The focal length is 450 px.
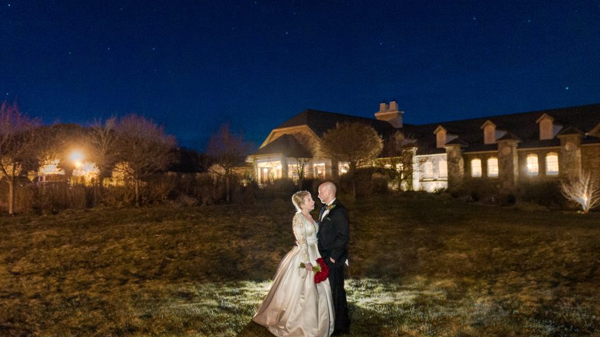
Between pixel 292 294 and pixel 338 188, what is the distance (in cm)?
2165

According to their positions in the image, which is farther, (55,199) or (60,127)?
(60,127)

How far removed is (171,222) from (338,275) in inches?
443

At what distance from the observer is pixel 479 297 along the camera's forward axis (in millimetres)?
7350

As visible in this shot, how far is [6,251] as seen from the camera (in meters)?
11.4

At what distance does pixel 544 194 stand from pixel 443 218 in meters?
11.0

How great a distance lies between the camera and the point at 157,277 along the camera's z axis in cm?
916

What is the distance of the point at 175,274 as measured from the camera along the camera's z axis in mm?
9401

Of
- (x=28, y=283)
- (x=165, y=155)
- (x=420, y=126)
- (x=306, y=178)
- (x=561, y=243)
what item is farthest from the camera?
(x=420, y=126)

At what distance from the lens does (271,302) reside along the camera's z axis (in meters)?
5.70

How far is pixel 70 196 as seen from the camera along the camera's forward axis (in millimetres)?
20424

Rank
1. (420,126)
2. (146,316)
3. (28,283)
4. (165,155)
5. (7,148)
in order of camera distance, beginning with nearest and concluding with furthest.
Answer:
(146,316) < (28,283) < (7,148) < (165,155) < (420,126)

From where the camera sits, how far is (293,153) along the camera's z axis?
33539 mm

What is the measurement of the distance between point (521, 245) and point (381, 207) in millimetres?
9672

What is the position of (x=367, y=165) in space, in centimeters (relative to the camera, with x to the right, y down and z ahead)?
(433, -17, 2883)

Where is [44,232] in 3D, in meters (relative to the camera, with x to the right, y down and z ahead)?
(-7.74, 1.93, 13.84)

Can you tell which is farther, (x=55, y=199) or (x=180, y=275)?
(x=55, y=199)

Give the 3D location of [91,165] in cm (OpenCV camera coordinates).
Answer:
(-1434, -18, 3141)

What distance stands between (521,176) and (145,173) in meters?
25.5

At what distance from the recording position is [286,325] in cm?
538

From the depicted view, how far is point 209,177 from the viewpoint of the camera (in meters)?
25.1

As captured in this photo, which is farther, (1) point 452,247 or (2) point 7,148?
(2) point 7,148

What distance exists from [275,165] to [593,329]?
28928 millimetres
